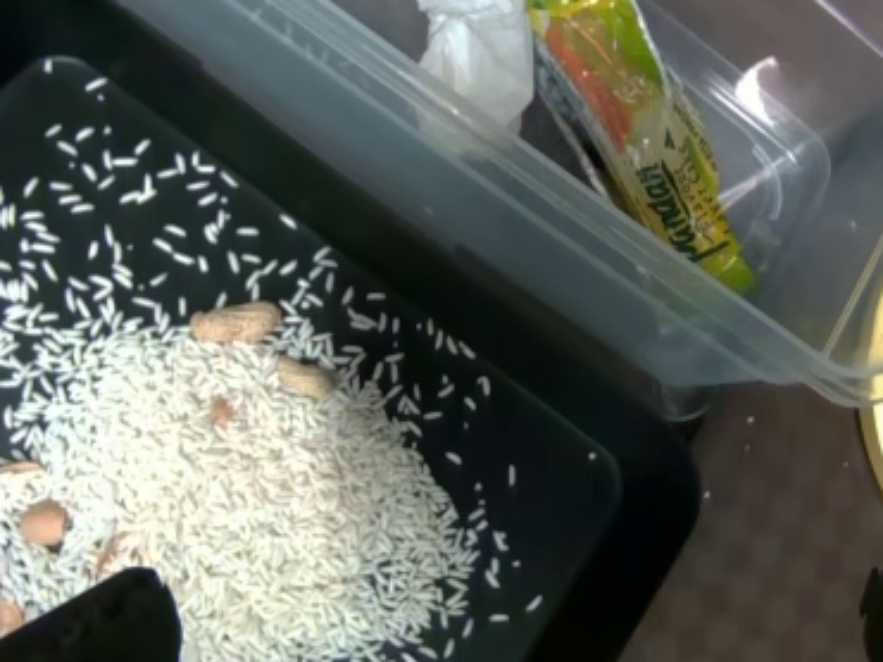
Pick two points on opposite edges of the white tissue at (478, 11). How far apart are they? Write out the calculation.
Physical size ~ 3.3 cm
Opposite edges: (429, 21), (522, 3)
Apparent size = sqrt((522 - 429)**2 + (21 - 3)**2) = 95 px
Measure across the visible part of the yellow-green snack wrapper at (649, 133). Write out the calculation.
Physical size ~ 3.8 cm
Opposite edges: (601, 157), (693, 112)
Apparent size = sqrt((693 - 601)**2 + (157 - 112)**2) = 102 px
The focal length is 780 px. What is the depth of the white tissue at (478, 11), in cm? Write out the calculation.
Distance from the camera = focal length * physical size / apparent size = 780 * 3.3 / 95 = 27.1 cm
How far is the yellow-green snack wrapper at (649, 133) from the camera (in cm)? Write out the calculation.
Distance from the camera = focal length * physical size / apparent size = 780 * 3.8 / 102 = 29.1 cm
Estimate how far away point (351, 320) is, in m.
0.262
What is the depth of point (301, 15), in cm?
17.6
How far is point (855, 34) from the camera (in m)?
0.256
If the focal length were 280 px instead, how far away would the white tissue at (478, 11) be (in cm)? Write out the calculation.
Distance from the camera = focal length * physical size / apparent size = 280 * 3.3 / 95 = 9.7 cm
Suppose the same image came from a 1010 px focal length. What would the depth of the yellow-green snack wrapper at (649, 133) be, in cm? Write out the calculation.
Distance from the camera = focal length * physical size / apparent size = 1010 * 3.8 / 102 = 37.6 cm
